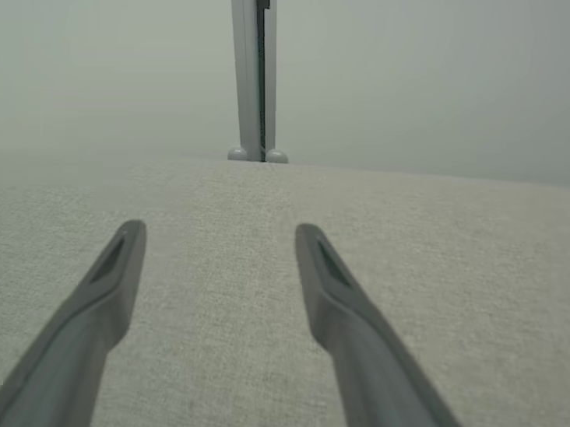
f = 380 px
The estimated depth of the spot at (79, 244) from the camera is 26.2 centimeters.
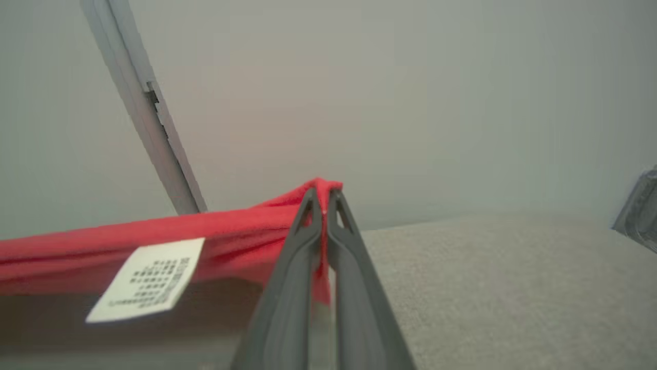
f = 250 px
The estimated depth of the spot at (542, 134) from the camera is 47.1 centimeters.
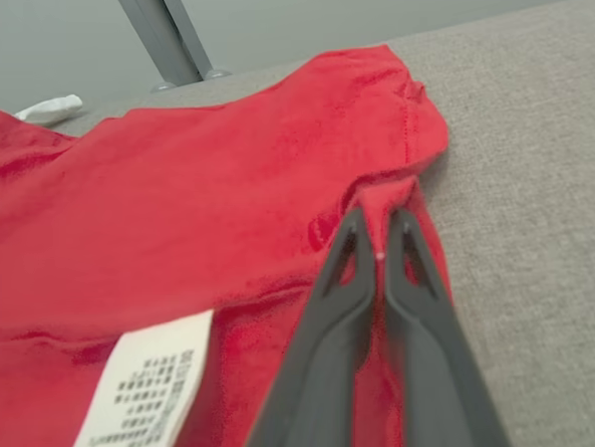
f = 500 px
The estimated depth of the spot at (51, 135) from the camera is 28.3 centimeters.
